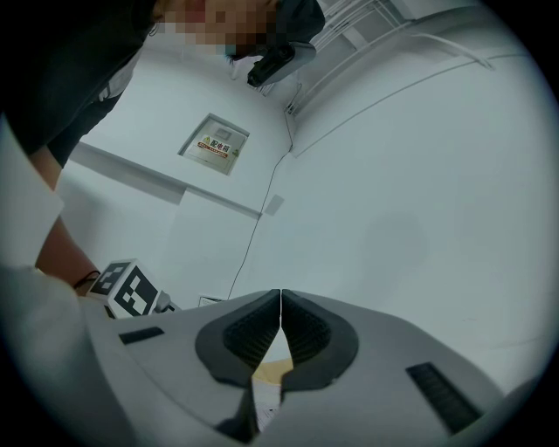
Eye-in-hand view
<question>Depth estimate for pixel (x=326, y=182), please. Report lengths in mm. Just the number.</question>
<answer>781</answer>
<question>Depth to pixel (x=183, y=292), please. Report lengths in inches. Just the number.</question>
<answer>32.6</answer>
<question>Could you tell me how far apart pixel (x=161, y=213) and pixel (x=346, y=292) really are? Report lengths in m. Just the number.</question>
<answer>1.352</answer>
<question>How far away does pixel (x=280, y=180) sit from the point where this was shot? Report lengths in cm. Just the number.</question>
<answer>121.7</answer>
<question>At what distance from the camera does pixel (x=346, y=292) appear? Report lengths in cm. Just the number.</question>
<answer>46.1</answer>
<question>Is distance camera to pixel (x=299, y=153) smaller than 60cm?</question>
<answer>nope</answer>
